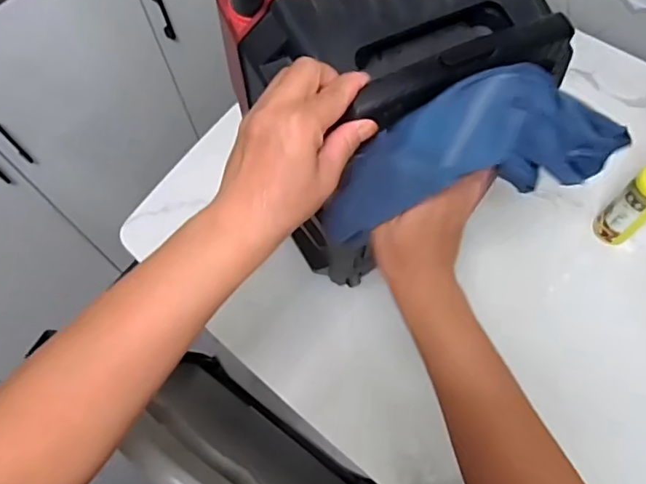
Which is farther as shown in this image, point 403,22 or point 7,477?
point 403,22

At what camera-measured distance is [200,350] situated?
1035 millimetres

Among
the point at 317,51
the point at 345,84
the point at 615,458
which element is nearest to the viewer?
the point at 345,84

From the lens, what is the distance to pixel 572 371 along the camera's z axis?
822 mm

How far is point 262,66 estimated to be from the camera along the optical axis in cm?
42.4

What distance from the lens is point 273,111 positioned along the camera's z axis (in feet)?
1.098

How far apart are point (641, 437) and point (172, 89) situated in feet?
3.567

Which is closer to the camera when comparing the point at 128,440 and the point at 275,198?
the point at 275,198

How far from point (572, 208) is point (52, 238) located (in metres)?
1.014

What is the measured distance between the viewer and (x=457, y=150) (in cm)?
38.0

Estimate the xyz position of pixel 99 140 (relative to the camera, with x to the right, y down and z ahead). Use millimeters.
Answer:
(-460, -209, 1136)

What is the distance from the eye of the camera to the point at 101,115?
110.9 cm

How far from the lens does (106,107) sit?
3.643 feet

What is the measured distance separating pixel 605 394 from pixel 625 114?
43.6cm

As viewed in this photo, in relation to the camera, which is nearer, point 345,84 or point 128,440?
point 345,84

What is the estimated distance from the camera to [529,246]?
846 mm

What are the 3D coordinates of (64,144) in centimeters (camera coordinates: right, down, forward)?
(-50.6, -19.0, 108.3)

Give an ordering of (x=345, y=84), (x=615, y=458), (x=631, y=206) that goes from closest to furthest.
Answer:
(x=345, y=84), (x=631, y=206), (x=615, y=458)

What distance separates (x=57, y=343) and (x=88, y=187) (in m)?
0.922

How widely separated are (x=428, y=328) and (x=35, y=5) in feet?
2.843

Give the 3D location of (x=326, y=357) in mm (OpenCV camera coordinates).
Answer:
(6, 175, 815)

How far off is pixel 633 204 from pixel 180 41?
0.918 meters

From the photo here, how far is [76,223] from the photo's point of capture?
1.173 m
